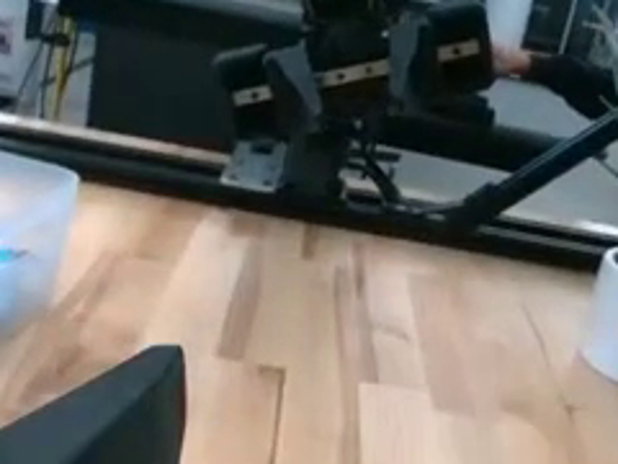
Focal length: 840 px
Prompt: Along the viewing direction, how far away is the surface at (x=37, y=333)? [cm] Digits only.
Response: 47.7

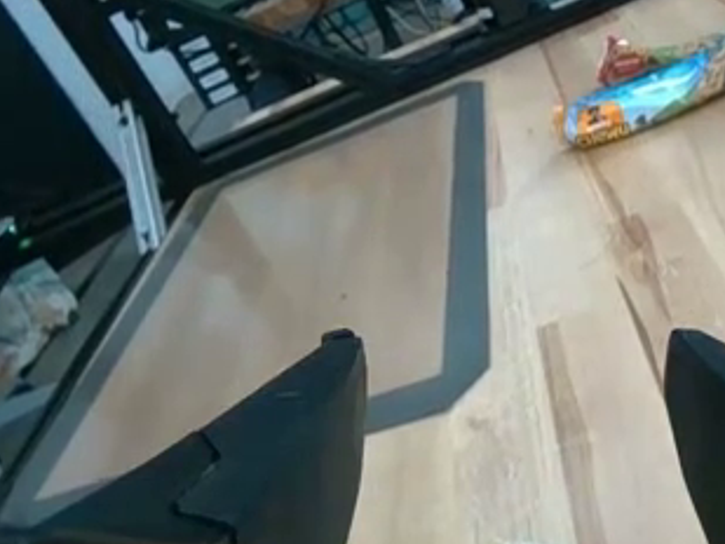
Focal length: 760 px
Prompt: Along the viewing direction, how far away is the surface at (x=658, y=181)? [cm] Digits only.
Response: 40.2

